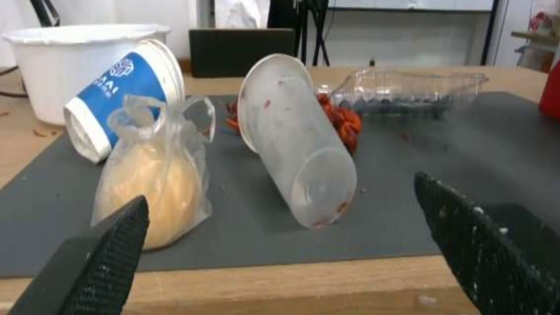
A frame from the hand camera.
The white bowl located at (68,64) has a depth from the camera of 39.7cm.
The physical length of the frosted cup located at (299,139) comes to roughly 14.9cm.
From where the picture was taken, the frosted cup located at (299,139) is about 25.4cm away.
